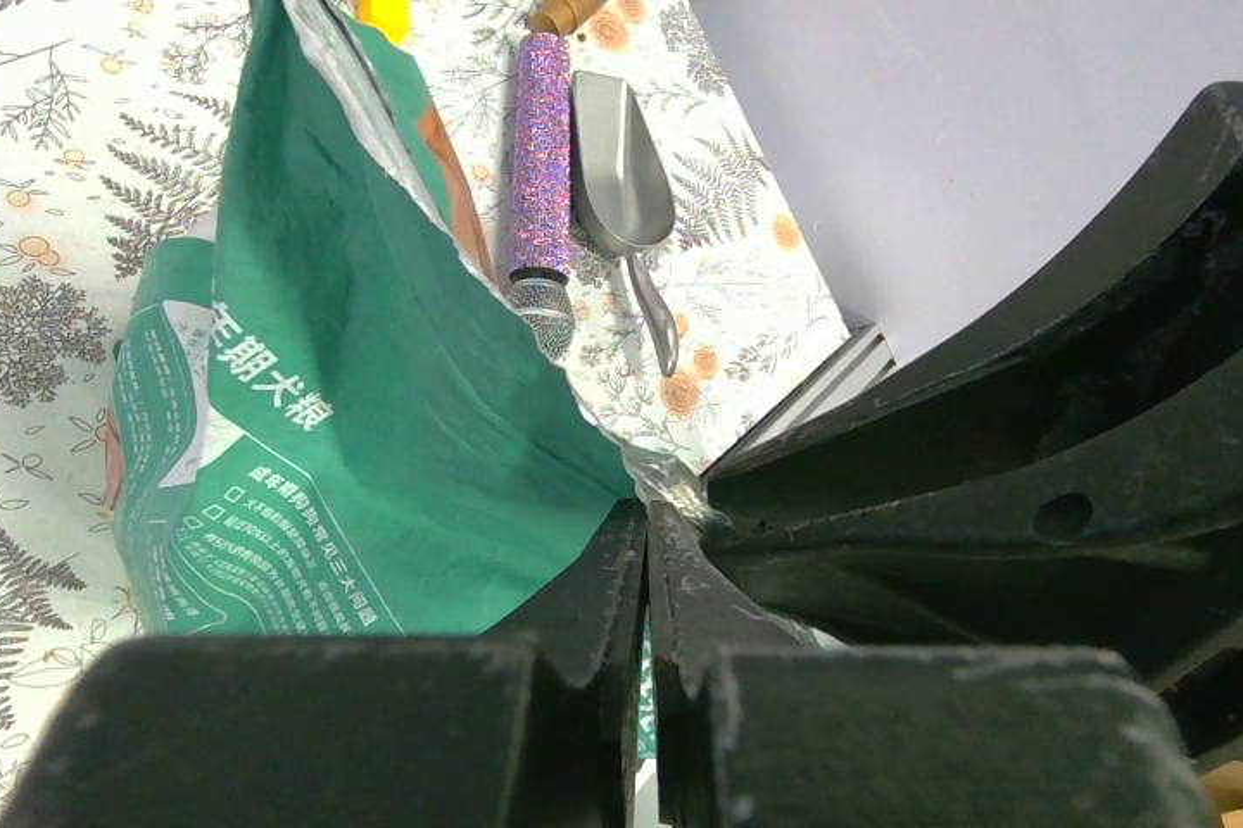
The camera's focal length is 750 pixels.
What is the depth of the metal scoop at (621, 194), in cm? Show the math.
Actual size ≈ 22.8 cm
Edge pixels: (580, 71), (676, 359)
Size in pixels = √((676 - 580)² + (359 - 71)²) = 304 px
Distance from the camera = focal length × actual size / size in pixels = 750 × 22.8 / 304 = 56.2 cm
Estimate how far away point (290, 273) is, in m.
0.156
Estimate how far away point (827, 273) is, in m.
0.783
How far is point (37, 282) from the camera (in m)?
0.358
